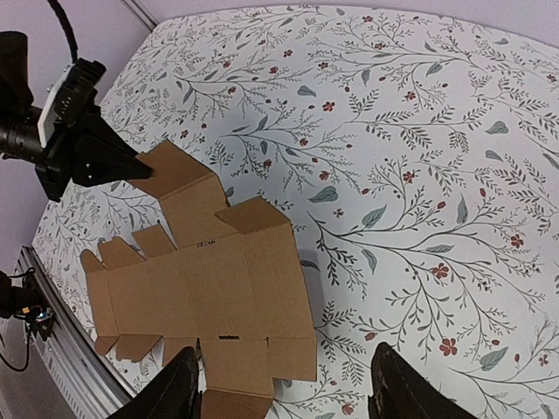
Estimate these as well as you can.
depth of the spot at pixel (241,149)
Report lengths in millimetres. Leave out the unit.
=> 401
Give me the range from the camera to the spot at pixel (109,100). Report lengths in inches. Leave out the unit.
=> 24.8
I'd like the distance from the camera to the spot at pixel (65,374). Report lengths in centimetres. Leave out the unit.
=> 39.6
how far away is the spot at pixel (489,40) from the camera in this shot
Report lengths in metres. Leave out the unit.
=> 0.313
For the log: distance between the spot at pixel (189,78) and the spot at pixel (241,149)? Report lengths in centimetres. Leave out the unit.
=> 23.6
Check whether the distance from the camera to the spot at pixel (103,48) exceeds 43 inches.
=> No.
